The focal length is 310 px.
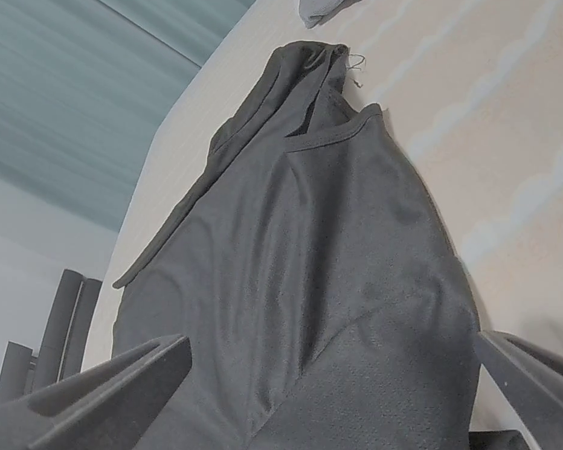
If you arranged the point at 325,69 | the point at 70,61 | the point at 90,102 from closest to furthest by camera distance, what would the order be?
the point at 325,69 < the point at 70,61 < the point at 90,102

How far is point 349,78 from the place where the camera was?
0.273 metres

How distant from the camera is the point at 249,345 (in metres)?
0.225

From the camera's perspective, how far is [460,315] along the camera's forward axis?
4.66 inches

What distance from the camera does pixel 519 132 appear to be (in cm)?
12.7

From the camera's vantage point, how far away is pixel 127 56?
149.6 centimetres

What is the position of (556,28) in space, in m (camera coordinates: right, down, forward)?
(0.159, -0.112, 0.117)

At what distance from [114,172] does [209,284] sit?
7.053ft

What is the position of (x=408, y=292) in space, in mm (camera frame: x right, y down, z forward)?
(62, 34, 146)

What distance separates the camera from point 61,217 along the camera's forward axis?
2268mm

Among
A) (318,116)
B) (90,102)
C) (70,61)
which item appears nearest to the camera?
(318,116)

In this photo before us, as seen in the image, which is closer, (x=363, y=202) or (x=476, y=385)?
(x=476, y=385)

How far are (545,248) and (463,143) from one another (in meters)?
0.077

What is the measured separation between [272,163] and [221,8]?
1.489 meters

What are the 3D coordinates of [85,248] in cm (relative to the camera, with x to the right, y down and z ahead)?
(-154.4, 21.3, 230.2)

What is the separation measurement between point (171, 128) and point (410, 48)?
103.4 centimetres

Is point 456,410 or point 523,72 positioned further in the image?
point 523,72

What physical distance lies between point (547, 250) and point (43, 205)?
2.897m

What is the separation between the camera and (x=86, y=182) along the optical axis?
7.045ft

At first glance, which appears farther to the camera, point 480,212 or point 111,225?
point 111,225

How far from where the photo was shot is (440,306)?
12.8 centimetres

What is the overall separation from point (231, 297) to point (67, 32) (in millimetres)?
1892

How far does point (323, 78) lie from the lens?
1.011 ft
